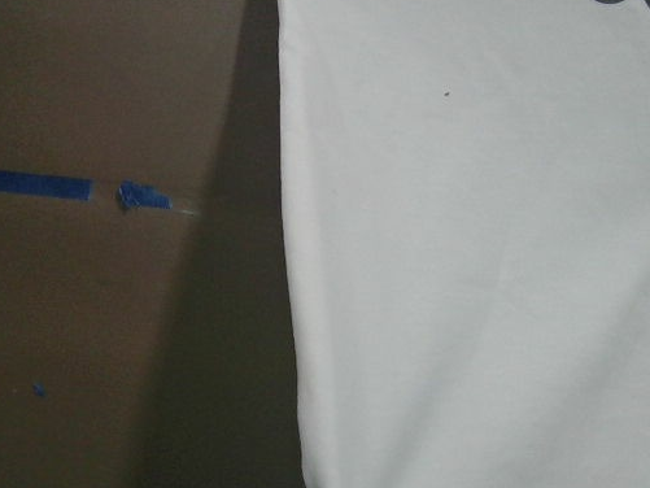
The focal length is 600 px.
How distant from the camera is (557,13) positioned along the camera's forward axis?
0.925 feet

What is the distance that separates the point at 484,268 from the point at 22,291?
213mm

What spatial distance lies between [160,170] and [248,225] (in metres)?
0.048

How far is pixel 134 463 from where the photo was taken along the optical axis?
28.1 cm

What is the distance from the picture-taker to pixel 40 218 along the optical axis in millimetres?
269

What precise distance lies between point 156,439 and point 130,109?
0.503ft

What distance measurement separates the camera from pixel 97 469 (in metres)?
0.279

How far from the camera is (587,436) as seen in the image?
0.294 meters

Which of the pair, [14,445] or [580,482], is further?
[580,482]

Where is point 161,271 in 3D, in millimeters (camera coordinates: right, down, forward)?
(-76, 13, 276)

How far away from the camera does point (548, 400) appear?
0.942 ft

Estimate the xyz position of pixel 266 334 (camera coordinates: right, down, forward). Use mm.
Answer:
(-28, 42, 284)

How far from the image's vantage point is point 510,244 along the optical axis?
0.289 metres

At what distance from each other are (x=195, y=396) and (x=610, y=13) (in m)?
0.264

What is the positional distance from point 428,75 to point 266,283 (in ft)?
0.400

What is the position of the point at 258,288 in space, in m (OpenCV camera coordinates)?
(-0.031, 0.021, 0.282)

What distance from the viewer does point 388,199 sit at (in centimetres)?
28.1

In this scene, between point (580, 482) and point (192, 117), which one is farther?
point (580, 482)

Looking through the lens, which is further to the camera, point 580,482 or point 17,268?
point 580,482

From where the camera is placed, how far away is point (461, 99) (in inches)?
11.10

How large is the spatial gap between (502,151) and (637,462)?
0.537 feet
